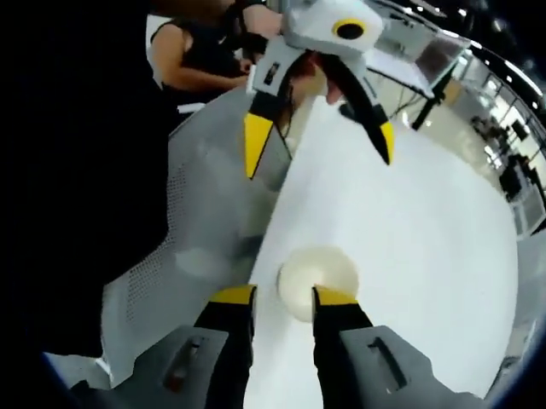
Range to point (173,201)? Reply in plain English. I'd estimate 17.1 centimetres.
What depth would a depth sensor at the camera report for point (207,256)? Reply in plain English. The camera is 21.9 centimetres from point (207,256).
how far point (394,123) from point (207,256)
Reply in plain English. It's about 59.0 centimetres.
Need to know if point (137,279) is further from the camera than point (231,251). no
